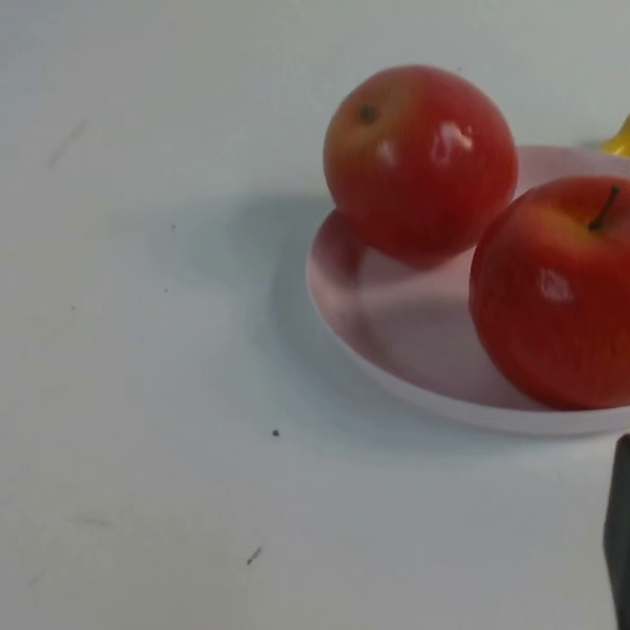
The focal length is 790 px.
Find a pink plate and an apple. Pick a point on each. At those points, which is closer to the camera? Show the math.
Pink plate: pixel (399, 318), depth ≈ 32.7 cm
Apple: pixel (595, 285), depth ≈ 23.8 cm
Depths: 23.8 < 32.7
Answer: apple
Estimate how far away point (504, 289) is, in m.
0.253
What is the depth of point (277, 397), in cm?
30.1
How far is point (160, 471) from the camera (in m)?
0.277
